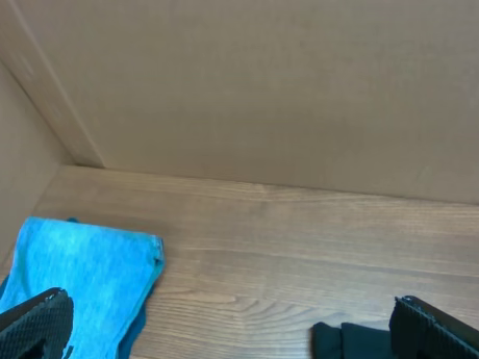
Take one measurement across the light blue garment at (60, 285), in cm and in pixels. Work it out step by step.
Real span ≈ 21.6 cm
Endpoints: (12, 266), (135, 315)
Apparent span = sqrt((135 - 12)^2 + (315 - 266)^2) = 132 px
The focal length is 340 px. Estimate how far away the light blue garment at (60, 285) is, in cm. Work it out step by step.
Depth = focal length * real span / apparent span = 340 * 21.6 / 132 = 55.6 cm
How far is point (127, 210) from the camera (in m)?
0.73
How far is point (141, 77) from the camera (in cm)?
55.7
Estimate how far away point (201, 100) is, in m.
0.58
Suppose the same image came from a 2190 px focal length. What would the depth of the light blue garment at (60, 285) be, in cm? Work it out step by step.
Depth = focal length * real span / apparent span = 2190 * 21.6 / 132 = 358.4 cm
